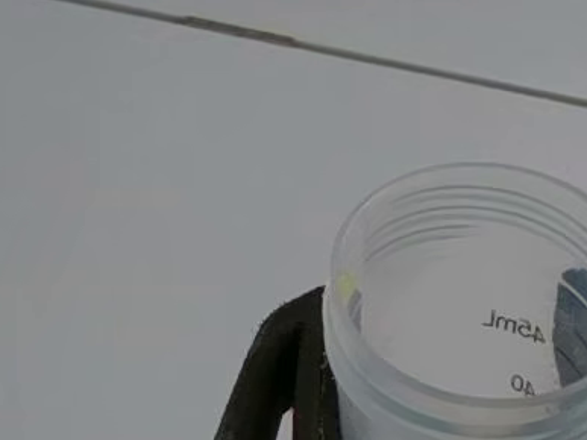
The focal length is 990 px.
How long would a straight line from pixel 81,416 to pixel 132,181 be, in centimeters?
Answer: 8.7 centimeters
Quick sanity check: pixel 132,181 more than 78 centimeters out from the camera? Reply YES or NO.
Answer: NO
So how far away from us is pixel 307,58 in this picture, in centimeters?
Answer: 39.3 centimeters
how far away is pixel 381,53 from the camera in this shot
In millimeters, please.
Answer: 399 millimeters
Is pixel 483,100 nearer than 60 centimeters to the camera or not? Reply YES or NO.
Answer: YES
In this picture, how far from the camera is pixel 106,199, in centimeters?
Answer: 35.3 centimeters
